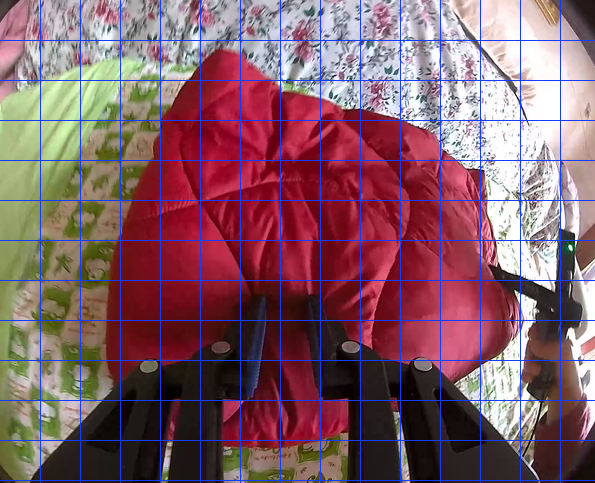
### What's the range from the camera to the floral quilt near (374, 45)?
238 mm.

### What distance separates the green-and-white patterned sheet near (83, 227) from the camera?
157 mm.

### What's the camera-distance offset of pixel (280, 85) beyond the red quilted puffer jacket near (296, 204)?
134 mm.

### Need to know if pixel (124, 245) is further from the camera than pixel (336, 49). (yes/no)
No.

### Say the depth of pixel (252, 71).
165 mm.

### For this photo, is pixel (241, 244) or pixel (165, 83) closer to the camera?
Pixel (241, 244).

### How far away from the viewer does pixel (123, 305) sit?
91 mm.

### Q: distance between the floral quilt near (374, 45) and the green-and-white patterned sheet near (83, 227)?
415 mm.

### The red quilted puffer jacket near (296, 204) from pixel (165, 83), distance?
258 mm.

